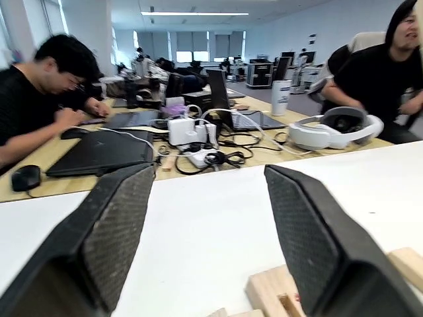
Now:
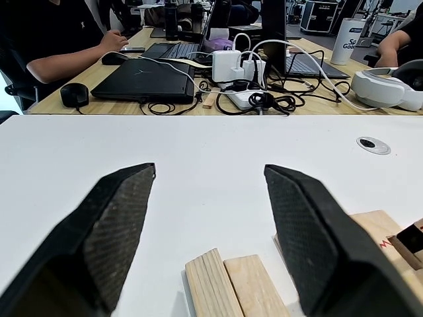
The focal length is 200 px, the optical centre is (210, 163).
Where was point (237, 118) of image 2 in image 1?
[195, 177]
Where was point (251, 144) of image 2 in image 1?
[209, 202]
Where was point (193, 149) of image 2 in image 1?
[153, 217]
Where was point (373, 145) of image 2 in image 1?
hidden
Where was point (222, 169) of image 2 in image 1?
[182, 234]
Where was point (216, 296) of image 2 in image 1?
out of view
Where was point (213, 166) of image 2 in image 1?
[173, 232]
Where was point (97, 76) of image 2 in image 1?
[54, 153]
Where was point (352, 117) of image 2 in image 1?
[293, 162]
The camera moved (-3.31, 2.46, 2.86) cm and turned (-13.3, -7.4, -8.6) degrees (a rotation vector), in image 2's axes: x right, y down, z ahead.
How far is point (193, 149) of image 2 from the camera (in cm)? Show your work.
Match in image 1: (153, 217)
Lens distortion: small
Corrected for the turn = (153, 217) rotated by (13.3, 7.4, 8.6) degrees = (178, 162)
Parallax in x = 178 - 193 = -15 px
Pixels from centre = 178 - 210 = -32 px
Depth = (focal length · move right - pixels from centre · move ahead) / parallax = (200 · (-3.31) - (-32) · 2.86) / (-15) = (-662 - (-91.52)) / (-15) = -570.48 / (-15) = 38.0 cm
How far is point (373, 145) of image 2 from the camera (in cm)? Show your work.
Match in image 1: hidden, so can't triangulate
Depth by eye ≈ 39.5 cm
